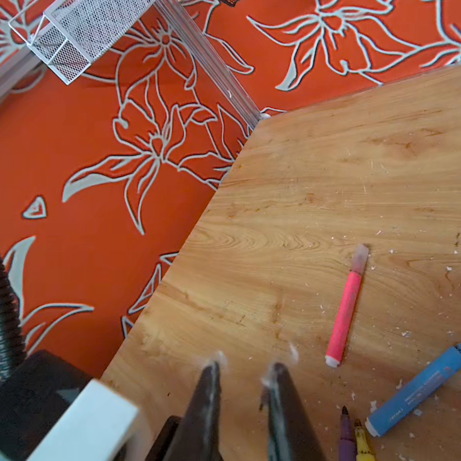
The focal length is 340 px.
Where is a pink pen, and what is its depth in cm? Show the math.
Pixel: (342, 327)
Edge pixels: (331, 366), (362, 244)
Size in pixels = √((362 − 331)² + (366 − 244)²) = 126 px
Actual size ≈ 13.6 cm
Distance from the camera = focal length × actual size ÷ size in pixels = 340 × 13.6 ÷ 126 = 36.7 cm
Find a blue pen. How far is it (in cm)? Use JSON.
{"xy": [439, 371], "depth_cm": 28.1}
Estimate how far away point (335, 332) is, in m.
0.361
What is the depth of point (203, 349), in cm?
48.8
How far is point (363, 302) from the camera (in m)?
0.376
